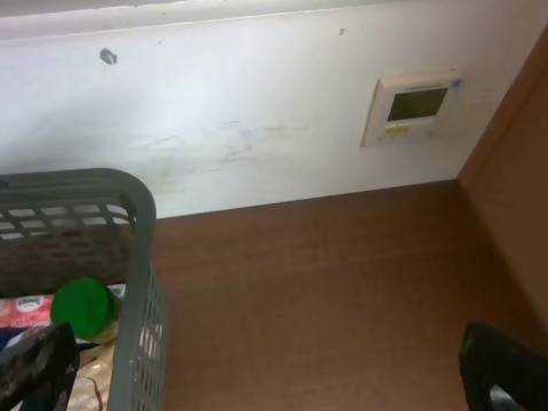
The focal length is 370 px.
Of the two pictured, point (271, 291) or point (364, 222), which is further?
point (364, 222)

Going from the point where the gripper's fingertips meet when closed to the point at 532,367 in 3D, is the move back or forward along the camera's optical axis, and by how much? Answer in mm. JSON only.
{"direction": "back", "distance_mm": 26}

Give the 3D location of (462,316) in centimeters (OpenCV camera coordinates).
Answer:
(30.0, 17.7, 58.7)

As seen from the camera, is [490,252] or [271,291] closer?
[271,291]

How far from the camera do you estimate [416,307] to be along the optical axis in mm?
595

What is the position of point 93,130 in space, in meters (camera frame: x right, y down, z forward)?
(-0.249, -0.103, 0.506)

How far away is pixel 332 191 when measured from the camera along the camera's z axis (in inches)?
28.09

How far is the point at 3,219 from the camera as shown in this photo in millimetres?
419

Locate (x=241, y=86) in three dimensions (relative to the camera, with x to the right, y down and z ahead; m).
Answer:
(-0.043, -0.156, 0.484)

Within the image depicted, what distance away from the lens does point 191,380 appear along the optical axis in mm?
531

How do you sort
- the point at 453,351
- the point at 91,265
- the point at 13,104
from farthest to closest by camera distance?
the point at 453,351, the point at 91,265, the point at 13,104

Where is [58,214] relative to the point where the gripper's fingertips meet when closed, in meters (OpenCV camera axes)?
(-0.245, -0.025, 0.325)

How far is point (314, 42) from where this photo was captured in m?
0.448

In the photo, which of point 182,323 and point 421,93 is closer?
point 421,93

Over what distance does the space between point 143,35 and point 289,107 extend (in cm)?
21.1

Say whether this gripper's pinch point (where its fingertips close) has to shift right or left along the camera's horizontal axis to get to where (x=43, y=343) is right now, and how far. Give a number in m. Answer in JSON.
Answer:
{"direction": "left", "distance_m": 0.049}

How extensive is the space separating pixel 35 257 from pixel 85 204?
146mm

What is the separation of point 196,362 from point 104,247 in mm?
218

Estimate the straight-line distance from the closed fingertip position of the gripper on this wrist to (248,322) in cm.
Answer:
50.9

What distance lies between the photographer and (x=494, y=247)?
26.02 inches

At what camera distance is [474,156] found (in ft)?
2.250

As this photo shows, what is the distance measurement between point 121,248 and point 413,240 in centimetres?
48.8

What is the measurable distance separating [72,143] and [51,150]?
0.033m

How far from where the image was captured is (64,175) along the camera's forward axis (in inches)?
15.33

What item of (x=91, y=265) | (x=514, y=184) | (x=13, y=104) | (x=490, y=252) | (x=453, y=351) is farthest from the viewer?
(x=490, y=252)

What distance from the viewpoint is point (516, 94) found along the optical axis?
56.1cm

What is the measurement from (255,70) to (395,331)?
1.432 ft
